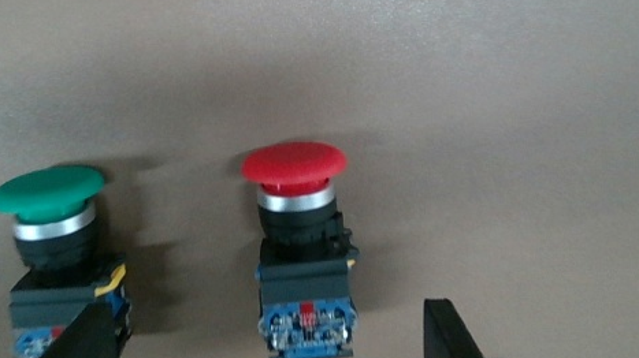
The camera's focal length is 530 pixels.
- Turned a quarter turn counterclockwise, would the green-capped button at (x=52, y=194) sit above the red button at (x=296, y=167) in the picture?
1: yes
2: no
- 2
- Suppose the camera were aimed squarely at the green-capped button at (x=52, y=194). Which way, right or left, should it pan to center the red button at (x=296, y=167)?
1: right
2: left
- 1
